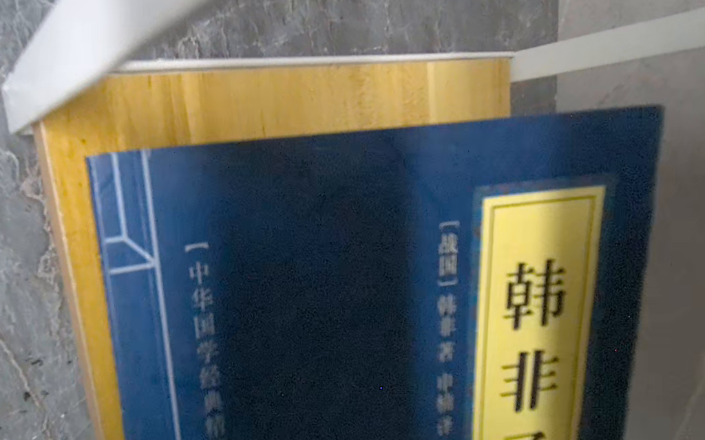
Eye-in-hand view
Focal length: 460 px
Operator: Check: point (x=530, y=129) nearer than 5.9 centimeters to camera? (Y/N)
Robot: N
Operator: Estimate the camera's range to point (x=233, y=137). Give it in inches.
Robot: The camera is 5.1 inches from point (x=233, y=137).
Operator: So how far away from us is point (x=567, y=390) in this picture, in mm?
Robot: About 149 millimeters.
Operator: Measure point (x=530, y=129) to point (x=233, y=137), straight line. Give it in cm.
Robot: Around 7.3 centimeters, point to point.
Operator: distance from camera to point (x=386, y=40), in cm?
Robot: It's roughly 23.0 centimeters from the lens.
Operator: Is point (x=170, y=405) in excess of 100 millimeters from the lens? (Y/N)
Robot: N
